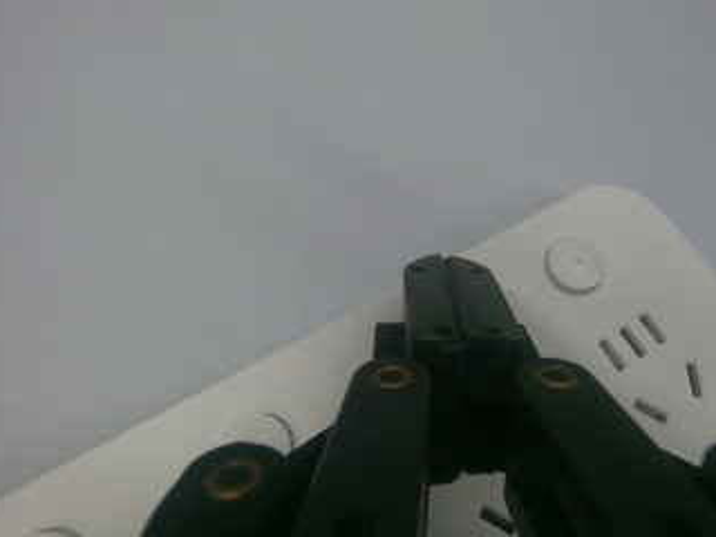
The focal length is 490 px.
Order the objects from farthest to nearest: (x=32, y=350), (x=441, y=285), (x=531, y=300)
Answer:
(x=32, y=350) → (x=531, y=300) → (x=441, y=285)

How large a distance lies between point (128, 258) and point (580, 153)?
15.4cm

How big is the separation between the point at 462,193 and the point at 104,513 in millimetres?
128

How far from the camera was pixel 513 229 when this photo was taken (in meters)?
0.123

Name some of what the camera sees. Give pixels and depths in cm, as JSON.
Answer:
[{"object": "round button", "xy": [576, 265], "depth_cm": 11.6}, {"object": "strip", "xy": [688, 312], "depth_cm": 11.4}]

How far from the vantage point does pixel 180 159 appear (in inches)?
6.47

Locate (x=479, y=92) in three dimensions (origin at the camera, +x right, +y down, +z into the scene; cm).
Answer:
(4.6, -6.5, 17.8)

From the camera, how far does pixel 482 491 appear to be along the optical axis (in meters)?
0.083

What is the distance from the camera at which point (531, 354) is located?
7.7 centimetres

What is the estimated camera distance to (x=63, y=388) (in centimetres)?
13.6

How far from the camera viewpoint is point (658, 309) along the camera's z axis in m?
0.114

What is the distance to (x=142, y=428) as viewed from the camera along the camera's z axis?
0.335 feet

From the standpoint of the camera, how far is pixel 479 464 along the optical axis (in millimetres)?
76

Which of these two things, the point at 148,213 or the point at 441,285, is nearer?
the point at 441,285

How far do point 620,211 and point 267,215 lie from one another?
10.3 cm

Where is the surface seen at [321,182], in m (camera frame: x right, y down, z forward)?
(-0.012, -0.028, 0.162)

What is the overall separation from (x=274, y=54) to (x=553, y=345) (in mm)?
144

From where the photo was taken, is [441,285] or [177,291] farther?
[177,291]
